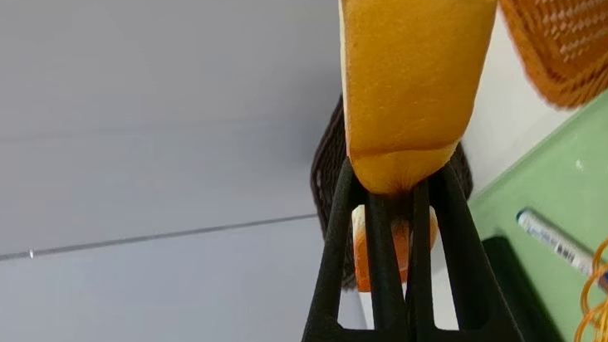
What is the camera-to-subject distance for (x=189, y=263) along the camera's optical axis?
97.2cm

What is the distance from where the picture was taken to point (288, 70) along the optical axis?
1.920ft

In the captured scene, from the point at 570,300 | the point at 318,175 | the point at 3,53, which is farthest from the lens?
the point at 318,175

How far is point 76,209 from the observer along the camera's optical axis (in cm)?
79.7

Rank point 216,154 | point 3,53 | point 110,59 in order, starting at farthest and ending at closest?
1. point 216,154
2. point 110,59
3. point 3,53

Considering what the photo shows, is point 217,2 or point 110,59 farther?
point 110,59

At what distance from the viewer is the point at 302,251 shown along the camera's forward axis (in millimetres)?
1025

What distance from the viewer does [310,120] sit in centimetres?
69.6

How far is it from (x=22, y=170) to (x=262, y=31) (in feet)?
1.176

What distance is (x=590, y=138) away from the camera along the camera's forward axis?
0.401m

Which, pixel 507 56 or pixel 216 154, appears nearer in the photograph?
pixel 507 56

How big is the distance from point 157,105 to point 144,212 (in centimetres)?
30.1

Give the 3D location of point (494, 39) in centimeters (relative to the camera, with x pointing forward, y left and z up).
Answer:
(51.7, -18.7, 12.9)

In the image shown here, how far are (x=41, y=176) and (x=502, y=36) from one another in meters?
0.564

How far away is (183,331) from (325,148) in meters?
0.423

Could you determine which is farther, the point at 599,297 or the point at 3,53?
the point at 3,53

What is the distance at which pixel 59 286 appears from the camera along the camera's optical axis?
912 millimetres

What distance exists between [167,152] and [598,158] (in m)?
0.498

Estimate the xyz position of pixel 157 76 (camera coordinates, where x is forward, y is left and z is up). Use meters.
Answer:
(0.554, 0.145, 0.094)

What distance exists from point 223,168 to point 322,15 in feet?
1.077

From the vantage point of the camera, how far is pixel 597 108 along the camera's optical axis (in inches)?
15.36

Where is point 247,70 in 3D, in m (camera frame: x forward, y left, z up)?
(0.572, 0.058, 0.104)

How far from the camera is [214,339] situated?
930 millimetres
